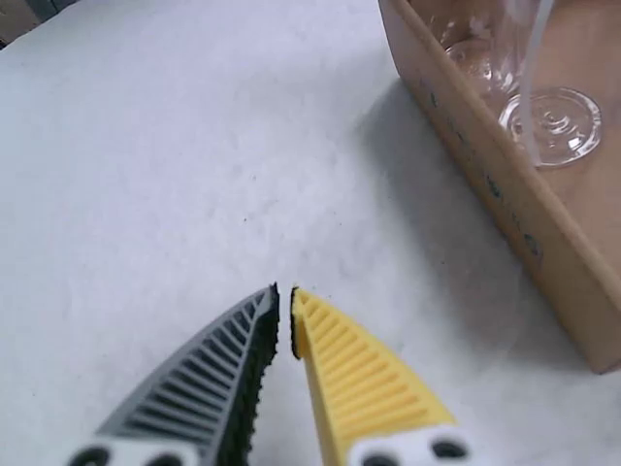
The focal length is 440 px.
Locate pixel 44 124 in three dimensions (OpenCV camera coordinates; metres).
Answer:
(-0.200, -0.081, 0.327)

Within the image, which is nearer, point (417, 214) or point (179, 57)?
point (417, 214)

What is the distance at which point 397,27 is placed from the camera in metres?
0.17

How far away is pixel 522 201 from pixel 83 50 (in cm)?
35.9

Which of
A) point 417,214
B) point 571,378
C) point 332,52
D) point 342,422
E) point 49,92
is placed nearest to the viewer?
point 342,422

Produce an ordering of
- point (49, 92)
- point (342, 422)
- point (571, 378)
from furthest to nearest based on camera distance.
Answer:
point (49, 92)
point (571, 378)
point (342, 422)

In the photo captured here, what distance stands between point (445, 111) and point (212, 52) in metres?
0.18

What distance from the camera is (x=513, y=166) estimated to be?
12.3 cm

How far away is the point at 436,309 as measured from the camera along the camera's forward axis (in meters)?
0.16

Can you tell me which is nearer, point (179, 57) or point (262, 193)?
point (262, 193)

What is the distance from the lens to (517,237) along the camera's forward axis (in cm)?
14.5

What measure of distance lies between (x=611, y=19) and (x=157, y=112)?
24.1 centimetres

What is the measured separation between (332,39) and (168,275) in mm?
152

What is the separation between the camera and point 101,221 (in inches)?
9.90

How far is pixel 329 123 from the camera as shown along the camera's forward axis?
214 millimetres

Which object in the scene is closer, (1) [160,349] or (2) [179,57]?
(1) [160,349]

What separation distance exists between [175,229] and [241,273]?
0.05 m

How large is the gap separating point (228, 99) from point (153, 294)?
4.64 inches

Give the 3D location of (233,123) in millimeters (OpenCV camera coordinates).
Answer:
(-44, -60, 242)

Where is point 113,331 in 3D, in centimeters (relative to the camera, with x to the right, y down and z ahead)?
(-9.7, 4.8, 21.3)

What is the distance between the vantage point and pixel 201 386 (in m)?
0.09

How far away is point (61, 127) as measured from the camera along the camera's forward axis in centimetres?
31.4

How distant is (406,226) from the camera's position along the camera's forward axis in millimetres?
175
